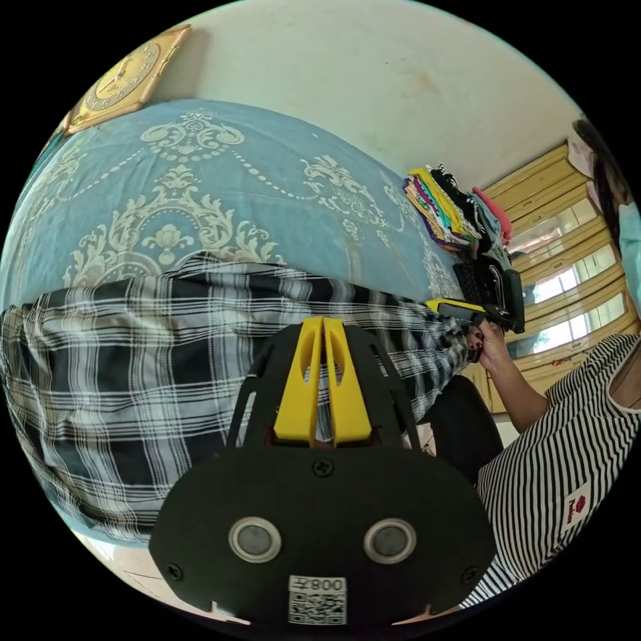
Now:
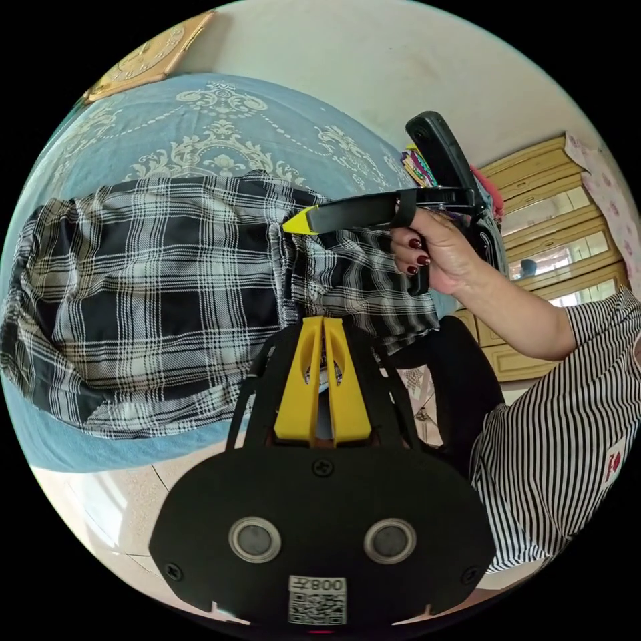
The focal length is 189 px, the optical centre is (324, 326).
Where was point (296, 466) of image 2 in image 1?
on the gripper
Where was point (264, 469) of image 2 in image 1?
on the gripper
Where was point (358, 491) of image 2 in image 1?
on the gripper
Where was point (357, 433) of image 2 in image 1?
on the gripper
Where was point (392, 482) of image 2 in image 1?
on the gripper
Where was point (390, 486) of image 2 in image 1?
on the gripper
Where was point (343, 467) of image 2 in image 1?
on the gripper
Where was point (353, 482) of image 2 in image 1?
on the gripper
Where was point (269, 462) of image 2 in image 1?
on the gripper
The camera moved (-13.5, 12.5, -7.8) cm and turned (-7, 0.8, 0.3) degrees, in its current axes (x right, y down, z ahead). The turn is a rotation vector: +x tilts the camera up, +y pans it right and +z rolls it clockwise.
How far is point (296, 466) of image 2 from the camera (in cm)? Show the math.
Match in image 1: it moves with the camera, so can't triangulate
Depth by eye: about 4.8 cm
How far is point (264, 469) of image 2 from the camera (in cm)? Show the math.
Match in image 1: it moves with the camera, so can't triangulate
Depth by eye: about 4.6 cm
